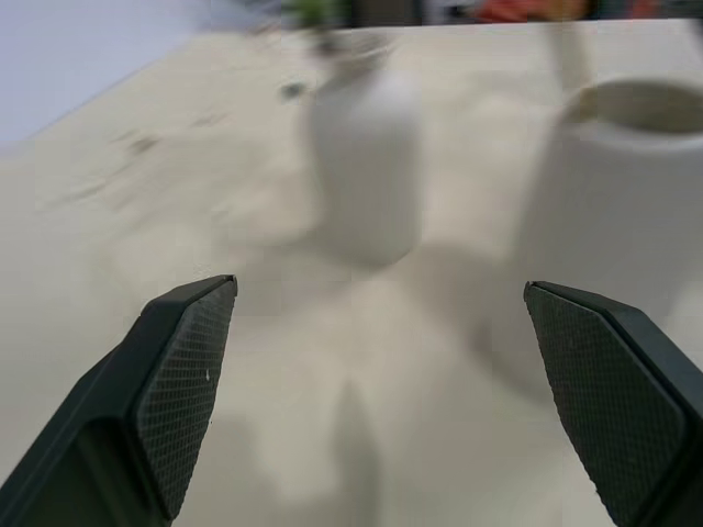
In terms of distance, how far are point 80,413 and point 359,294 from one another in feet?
0.821

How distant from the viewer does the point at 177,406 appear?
0.068m

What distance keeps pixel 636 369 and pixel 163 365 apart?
0.233 feet

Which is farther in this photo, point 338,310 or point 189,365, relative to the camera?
point 338,310

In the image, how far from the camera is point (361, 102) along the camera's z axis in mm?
241

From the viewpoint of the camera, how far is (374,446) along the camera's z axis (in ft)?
0.717

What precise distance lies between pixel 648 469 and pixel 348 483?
169 millimetres

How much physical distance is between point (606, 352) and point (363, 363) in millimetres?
193

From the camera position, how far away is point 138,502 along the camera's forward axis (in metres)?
0.063

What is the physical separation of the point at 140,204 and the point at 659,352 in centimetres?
45.6

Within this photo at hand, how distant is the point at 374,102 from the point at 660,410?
0.705ft

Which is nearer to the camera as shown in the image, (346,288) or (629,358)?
(629,358)

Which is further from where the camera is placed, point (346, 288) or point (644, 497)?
point (346, 288)

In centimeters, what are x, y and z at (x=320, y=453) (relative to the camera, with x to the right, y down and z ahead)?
(-1.6, 9.6, 21.9)

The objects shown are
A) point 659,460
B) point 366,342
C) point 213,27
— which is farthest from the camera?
point 213,27

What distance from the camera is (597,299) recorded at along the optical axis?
8.3cm

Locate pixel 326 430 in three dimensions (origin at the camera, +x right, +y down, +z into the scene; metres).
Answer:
(-0.013, 0.087, 0.228)

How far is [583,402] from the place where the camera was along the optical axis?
3.10 inches

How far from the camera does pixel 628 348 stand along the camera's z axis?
0.068m

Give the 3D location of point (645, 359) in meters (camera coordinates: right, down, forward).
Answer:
(0.045, 0.014, 0.065)

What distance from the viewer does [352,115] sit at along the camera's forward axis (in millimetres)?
244

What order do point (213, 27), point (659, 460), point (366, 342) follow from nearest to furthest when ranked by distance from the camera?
point (659, 460) → point (366, 342) → point (213, 27)

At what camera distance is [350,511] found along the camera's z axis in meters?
0.197
